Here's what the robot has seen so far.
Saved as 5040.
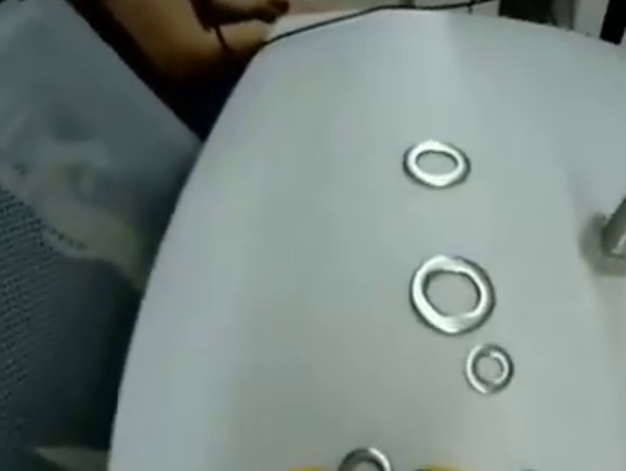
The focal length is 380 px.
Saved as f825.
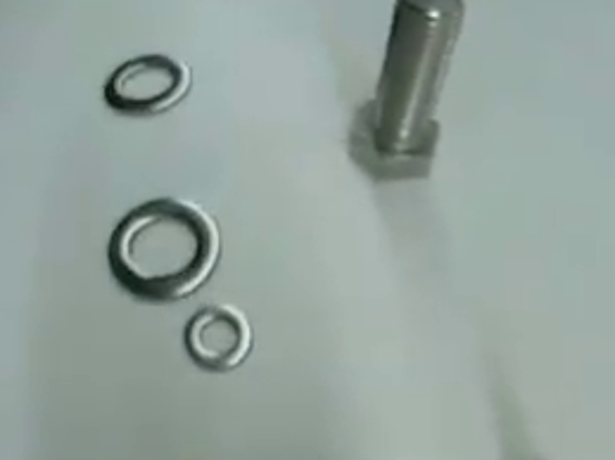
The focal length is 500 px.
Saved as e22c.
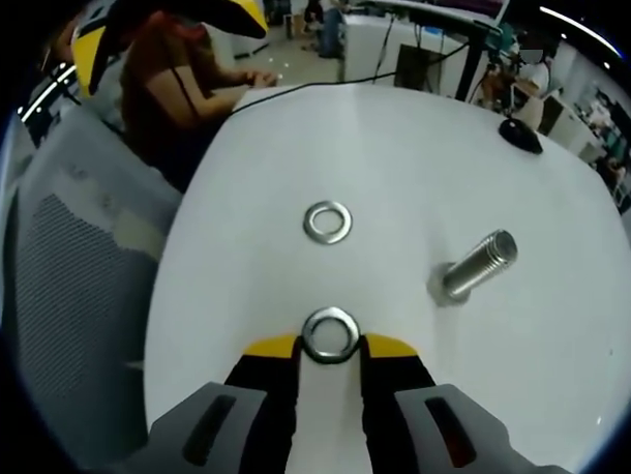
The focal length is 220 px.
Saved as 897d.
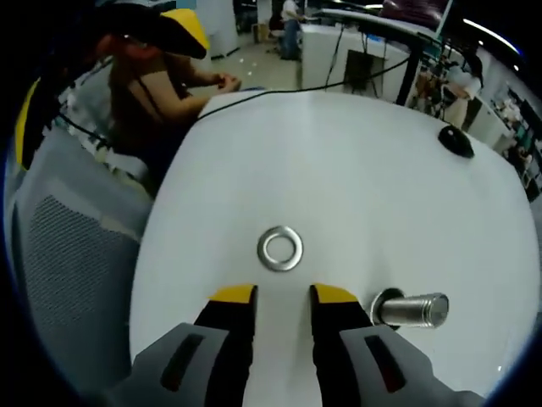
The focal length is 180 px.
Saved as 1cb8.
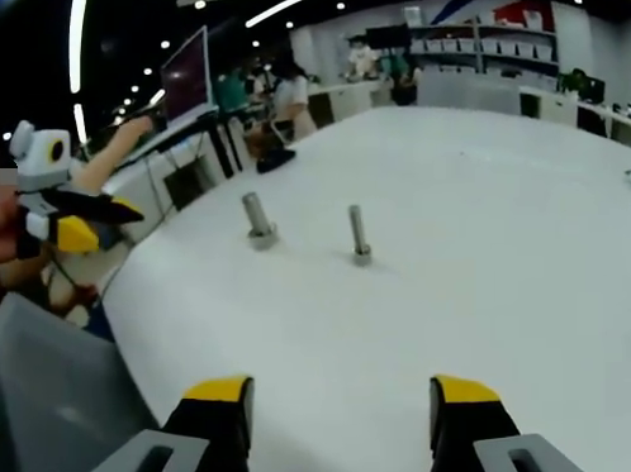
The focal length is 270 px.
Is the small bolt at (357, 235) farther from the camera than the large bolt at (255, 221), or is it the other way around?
the large bolt
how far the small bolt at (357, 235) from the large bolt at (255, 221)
12.9cm
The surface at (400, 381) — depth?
15.3cm
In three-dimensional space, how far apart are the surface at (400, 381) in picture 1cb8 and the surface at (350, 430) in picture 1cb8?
4.7cm
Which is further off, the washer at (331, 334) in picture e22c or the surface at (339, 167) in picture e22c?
the surface at (339, 167) in picture e22c
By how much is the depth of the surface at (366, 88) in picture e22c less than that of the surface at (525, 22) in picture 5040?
5.1cm
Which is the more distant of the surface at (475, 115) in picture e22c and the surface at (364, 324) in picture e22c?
the surface at (475, 115) in picture e22c
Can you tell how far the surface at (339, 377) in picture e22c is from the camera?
11.0cm
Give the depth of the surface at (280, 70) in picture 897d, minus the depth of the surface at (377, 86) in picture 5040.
193.4cm
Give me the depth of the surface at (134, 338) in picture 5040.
16.3cm
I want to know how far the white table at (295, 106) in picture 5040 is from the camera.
25.4cm
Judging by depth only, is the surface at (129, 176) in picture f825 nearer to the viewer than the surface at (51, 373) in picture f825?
no
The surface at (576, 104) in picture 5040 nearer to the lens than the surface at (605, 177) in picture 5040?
no
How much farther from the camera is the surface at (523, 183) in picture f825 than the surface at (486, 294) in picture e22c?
5.4cm
